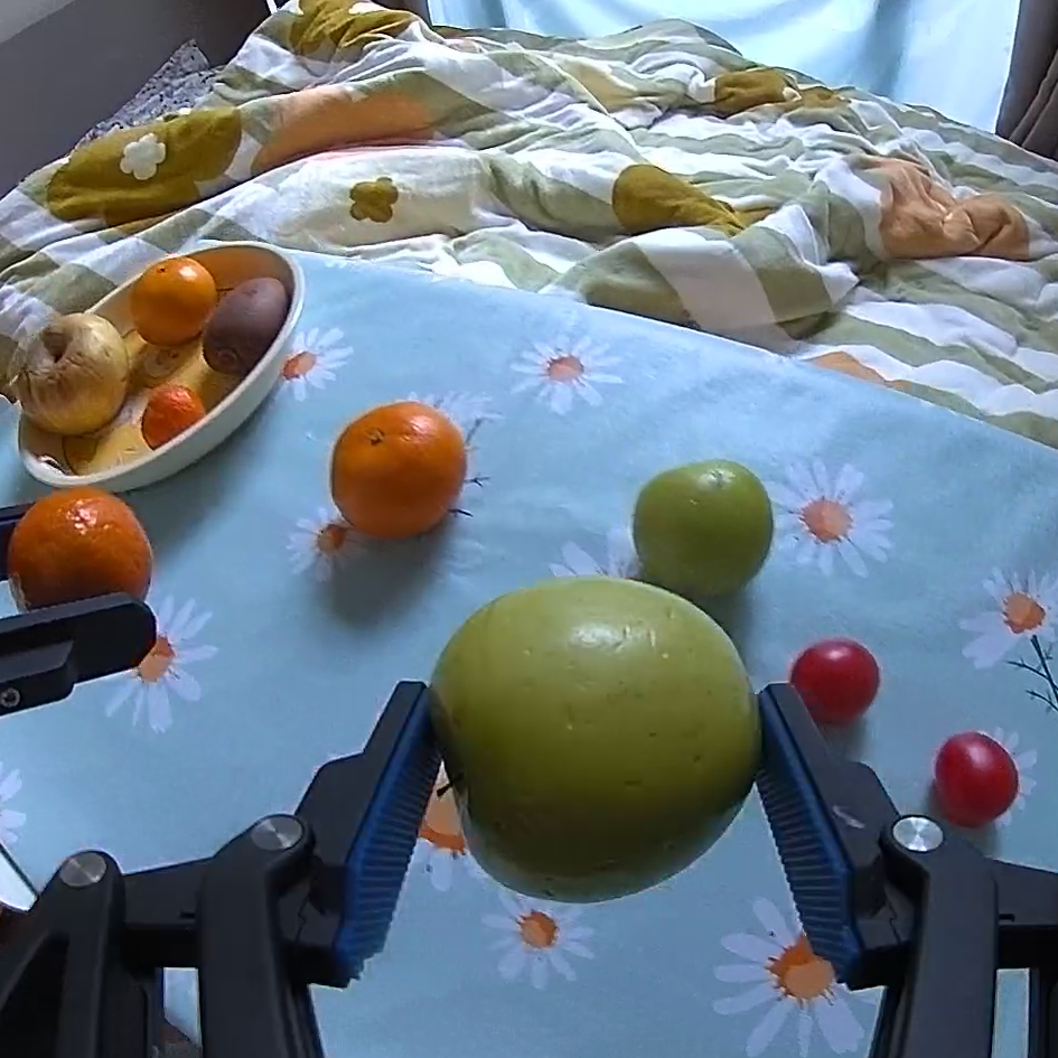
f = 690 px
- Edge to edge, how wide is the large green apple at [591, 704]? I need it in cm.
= 4.8
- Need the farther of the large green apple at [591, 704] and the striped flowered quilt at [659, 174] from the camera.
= striped flowered quilt
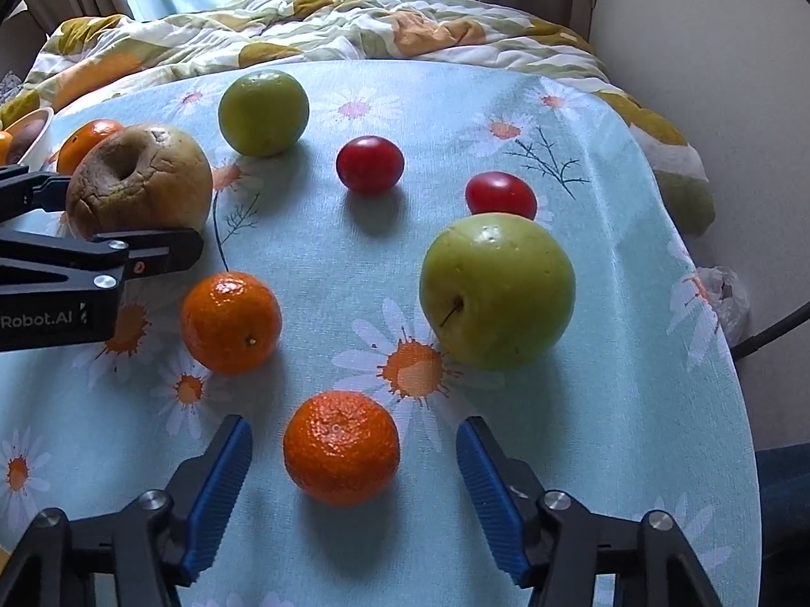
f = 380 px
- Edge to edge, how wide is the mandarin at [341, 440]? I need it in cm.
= 3.4
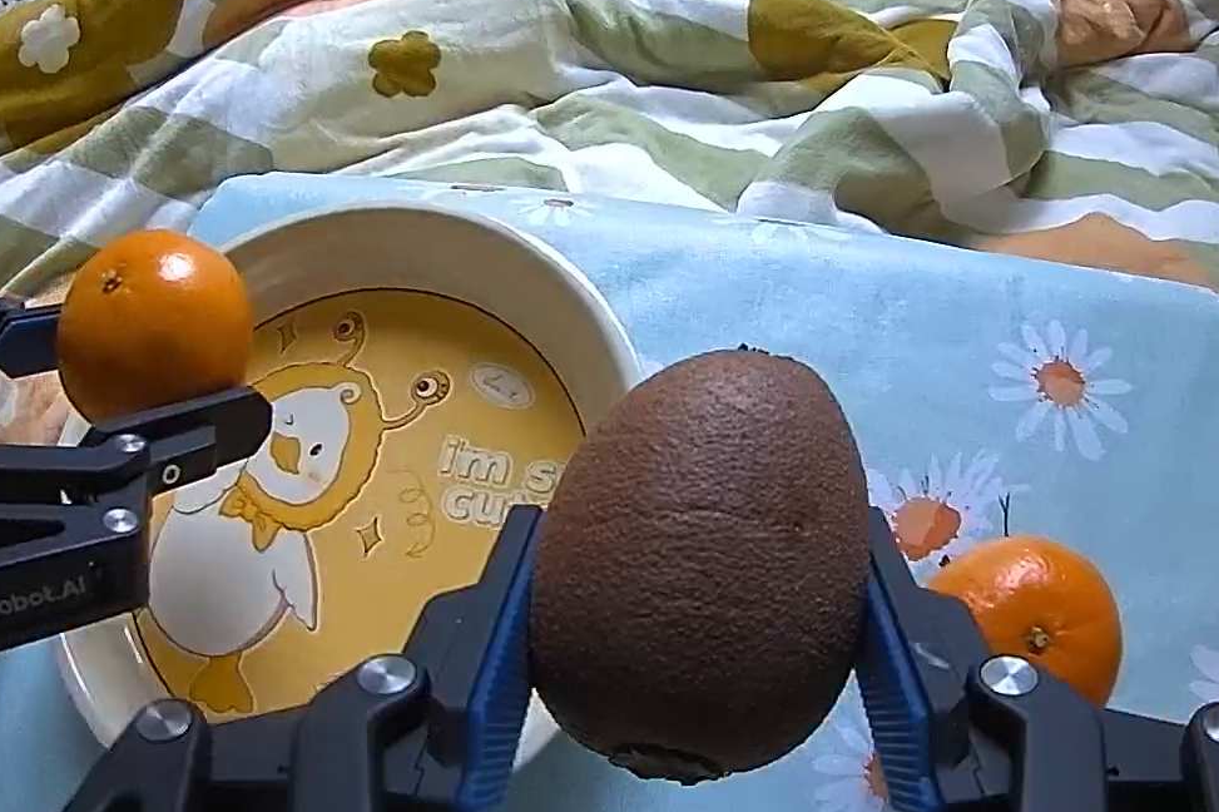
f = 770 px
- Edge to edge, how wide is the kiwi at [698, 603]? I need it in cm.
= 4.4
